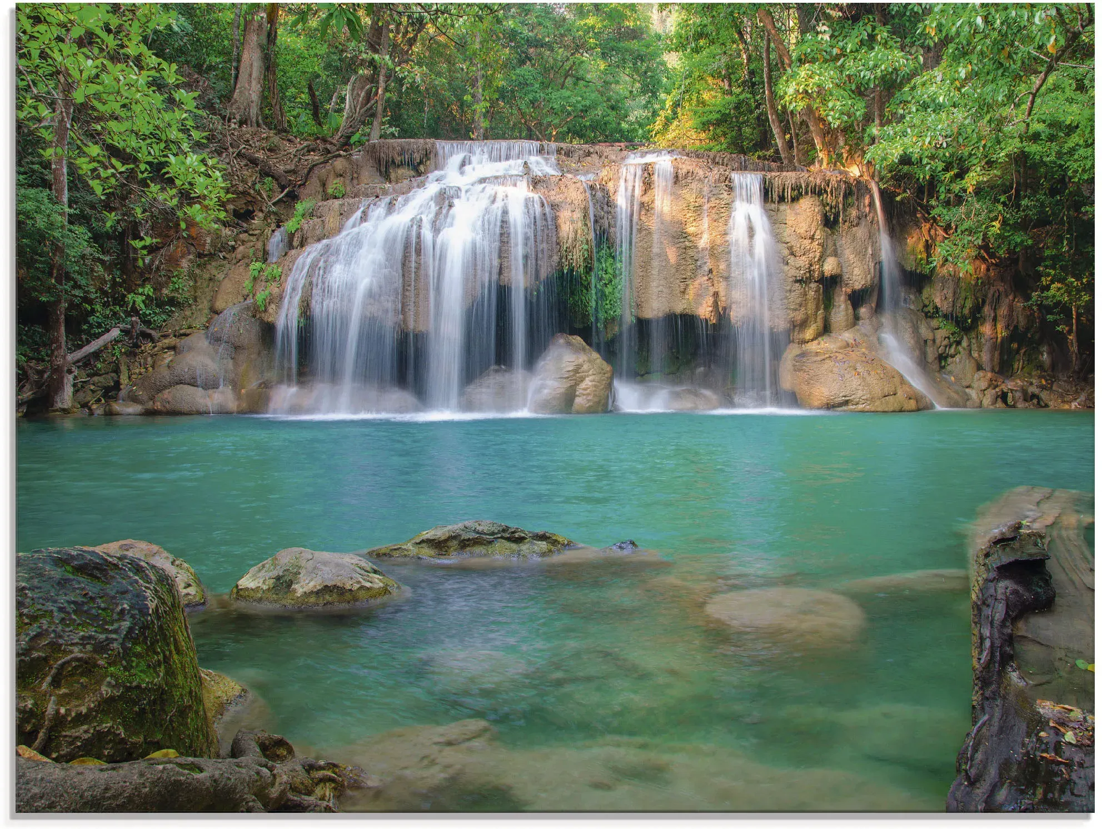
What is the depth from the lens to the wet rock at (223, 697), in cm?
304.5
